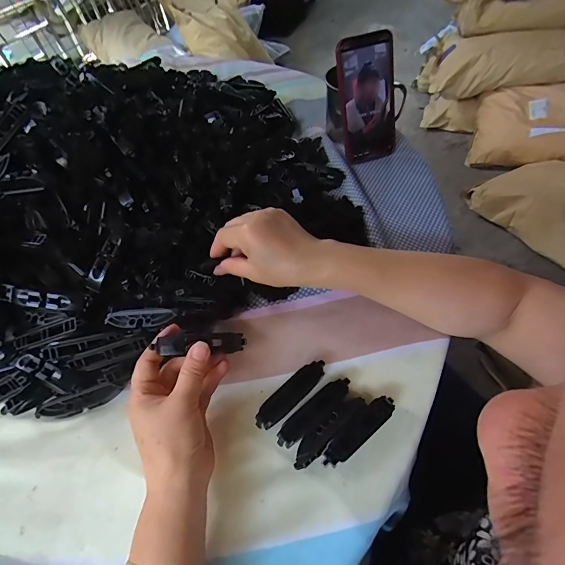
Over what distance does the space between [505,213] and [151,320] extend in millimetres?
1582

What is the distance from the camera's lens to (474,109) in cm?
186.2

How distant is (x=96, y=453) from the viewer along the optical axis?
13.38 inches

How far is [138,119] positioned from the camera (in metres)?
0.462

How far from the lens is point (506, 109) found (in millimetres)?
1727

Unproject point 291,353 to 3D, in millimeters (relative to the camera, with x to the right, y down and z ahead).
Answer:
(9, 72, 384)

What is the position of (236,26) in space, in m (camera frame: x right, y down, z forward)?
(-0.261, -1.442, 2.121)

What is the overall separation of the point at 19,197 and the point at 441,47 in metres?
2.365

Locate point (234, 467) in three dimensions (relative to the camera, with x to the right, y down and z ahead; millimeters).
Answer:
(-41, 158, 322)

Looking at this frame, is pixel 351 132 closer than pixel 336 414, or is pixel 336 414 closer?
pixel 336 414

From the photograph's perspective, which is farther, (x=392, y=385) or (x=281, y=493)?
(x=392, y=385)

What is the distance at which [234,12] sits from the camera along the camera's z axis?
2.177m

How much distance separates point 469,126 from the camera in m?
1.970

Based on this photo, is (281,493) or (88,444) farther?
(88,444)

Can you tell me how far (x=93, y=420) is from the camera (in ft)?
1.178

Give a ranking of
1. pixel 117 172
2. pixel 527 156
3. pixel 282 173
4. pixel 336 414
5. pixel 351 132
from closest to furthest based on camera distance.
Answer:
1. pixel 336 414
2. pixel 117 172
3. pixel 282 173
4. pixel 351 132
5. pixel 527 156

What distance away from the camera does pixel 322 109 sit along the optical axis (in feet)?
2.180

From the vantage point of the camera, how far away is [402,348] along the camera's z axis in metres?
0.377

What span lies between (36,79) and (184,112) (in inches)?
8.28

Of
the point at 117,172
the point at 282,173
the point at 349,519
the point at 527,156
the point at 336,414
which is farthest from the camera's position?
the point at 527,156

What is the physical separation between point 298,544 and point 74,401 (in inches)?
9.33

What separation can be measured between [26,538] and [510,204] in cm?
171.8

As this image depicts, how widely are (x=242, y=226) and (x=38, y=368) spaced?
0.234 meters
